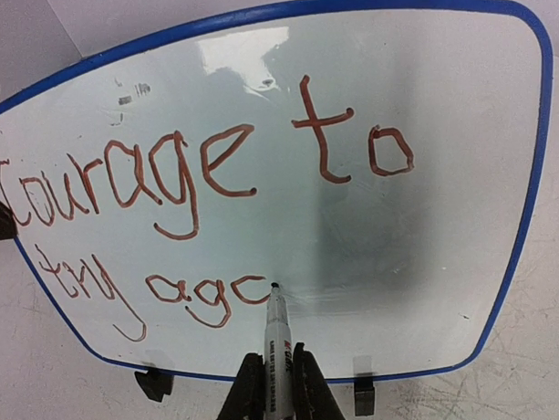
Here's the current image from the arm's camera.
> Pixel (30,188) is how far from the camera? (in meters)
around 0.136m
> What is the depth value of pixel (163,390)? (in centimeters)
around 20.9cm
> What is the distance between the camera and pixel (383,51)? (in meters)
around 0.090m
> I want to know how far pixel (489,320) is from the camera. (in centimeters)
around 14.6cm
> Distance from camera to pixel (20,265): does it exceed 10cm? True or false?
true
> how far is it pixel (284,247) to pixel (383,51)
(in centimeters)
around 8.7cm
